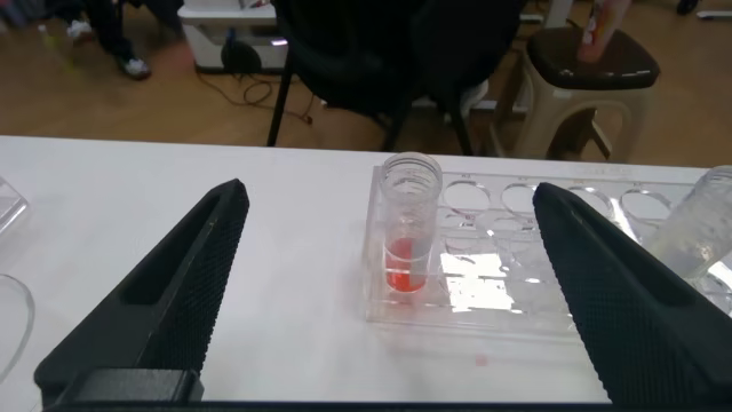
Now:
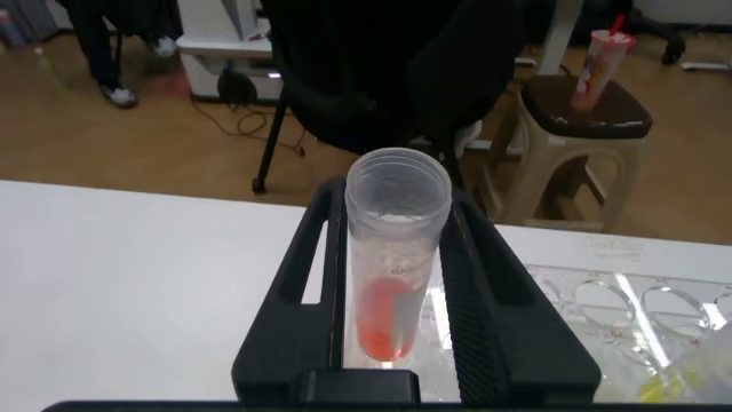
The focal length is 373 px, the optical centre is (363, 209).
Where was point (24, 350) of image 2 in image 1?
[90, 274]
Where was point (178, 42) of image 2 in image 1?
[180, 13]
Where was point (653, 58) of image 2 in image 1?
[668, 8]
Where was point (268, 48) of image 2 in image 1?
[271, 15]
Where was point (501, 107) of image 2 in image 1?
[506, 65]
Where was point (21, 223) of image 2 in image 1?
[67, 175]
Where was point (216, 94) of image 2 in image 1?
[221, 65]
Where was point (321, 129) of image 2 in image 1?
[328, 92]
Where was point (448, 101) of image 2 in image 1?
[453, 56]
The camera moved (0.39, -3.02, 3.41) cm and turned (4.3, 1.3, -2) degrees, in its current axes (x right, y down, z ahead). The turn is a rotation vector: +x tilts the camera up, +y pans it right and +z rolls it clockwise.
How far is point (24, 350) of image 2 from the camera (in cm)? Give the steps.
Same point in image 1: (90, 274)
Lens distortion: small
Without the rotation = (90, 274) rotated by (-4.3, -1.3, 2) degrees = (70, 295)
Parallax in y = 295 - 350 = -55 px
Pixels from centre = 295 - 209 = 86 px
Depth = (focal length × move down - pixels from centre × move ahead) / parallax = (373 × (-3.02) - 86 × 3.41) / (-55) = (-1126.46 - 293.26) / (-55) = -1419.72 / (-55) = 25.8 cm
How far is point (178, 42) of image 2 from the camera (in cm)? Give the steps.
Same point in image 1: (180, 13)
Lens distortion: small
Without the rotation = (180, 13) rotated by (-4.3, -1.3, 2) degrees = (183, 39)
Parallax in x = 183 - 178 = 5 px, too small to triangulate
Depth by eye ≈ 172.5 cm
